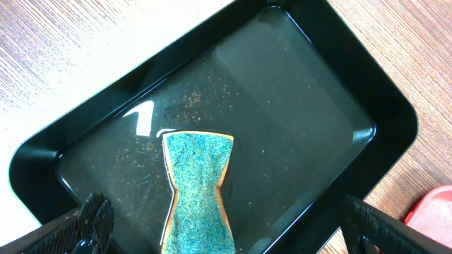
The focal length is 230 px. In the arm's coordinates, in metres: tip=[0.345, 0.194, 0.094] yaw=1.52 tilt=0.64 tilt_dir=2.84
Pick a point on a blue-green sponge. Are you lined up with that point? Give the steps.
Blue-green sponge: pixel (198, 187)
Spot straight below the gripper: (207, 191)
Offset right in the picture ≈ -0.006 m
Offset up in the picture ≈ 0.003 m
Picture right, in the arm's axes = (cos(yaw), sin(yaw)) = (cos(1.52), sin(1.52)) = (0.051, 0.999)
Picture up, in the arm's axes = (-sin(yaw), cos(yaw)) = (-0.999, 0.051)
Move = offset right × picture right + offset up × picture up = -0.006 × (0.051, 0.999) + 0.003 × (-0.999, 0.051) = (-0.003, -0.006) m
New position = tip + move = (0.345, 0.194) + (-0.003, -0.006) = (0.342, 0.188) m
Length of the move = √((-0.003)² + (-0.006)²) = 0.007 m
Lined up (within 0.02 m)? 0.007 < 0.02, so yes
